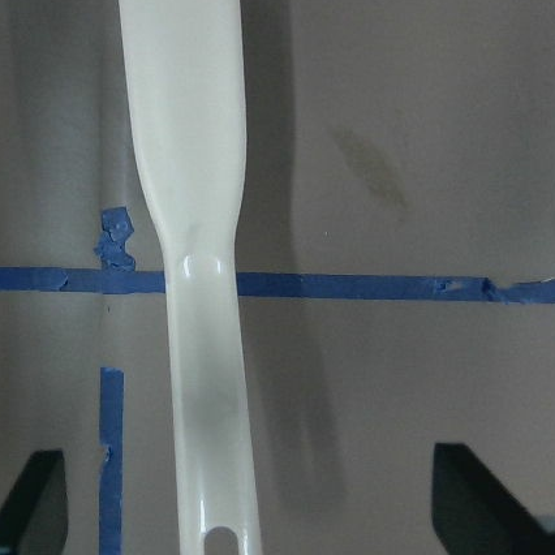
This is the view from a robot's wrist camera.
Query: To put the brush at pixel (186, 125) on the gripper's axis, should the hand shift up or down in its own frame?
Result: Up
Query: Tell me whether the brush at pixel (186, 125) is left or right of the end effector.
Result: Left
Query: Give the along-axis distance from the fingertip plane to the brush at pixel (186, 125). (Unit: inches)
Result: ~1.8 in
